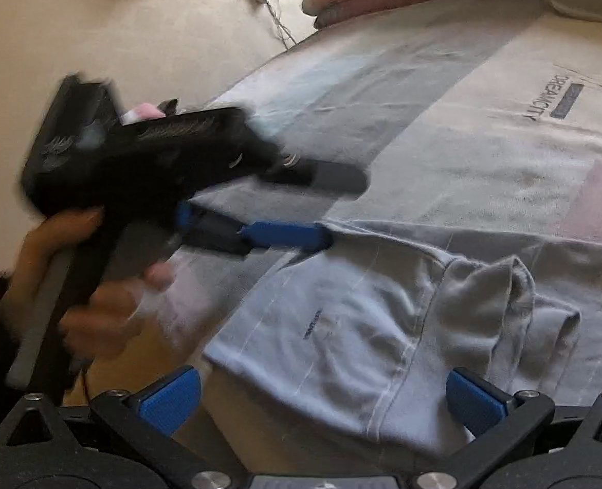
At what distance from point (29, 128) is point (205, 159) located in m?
1.54

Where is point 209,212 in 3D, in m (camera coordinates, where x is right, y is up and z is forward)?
(-0.062, 0.022, 0.253)

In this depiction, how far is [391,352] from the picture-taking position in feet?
0.53

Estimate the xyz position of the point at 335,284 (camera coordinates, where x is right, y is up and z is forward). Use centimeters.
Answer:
(2.0, -2.3, 22.3)

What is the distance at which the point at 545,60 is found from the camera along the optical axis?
1.049 ft

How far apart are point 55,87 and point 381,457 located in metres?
1.65

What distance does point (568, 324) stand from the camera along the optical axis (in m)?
0.13

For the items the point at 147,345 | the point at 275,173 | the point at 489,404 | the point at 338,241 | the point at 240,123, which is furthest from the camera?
the point at 147,345

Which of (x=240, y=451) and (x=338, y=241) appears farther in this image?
(x=338, y=241)

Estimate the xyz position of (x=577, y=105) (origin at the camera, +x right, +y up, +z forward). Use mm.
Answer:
(226, 124, 244)

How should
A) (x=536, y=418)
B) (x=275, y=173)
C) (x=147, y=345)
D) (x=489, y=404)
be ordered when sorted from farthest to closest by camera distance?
(x=147, y=345)
(x=275, y=173)
(x=489, y=404)
(x=536, y=418)

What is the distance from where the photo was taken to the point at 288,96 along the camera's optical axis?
62.8 centimetres

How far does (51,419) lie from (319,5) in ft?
4.44

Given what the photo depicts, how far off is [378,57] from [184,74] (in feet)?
3.97

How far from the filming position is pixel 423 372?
144mm

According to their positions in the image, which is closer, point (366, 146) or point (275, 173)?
point (275, 173)

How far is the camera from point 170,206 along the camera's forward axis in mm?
182

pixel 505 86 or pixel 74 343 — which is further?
pixel 505 86

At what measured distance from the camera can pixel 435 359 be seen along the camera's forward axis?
14.5cm

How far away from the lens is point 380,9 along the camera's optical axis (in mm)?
932

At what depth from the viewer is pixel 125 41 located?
1320 mm

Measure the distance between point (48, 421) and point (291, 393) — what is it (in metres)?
0.13

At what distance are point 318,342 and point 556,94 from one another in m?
0.30
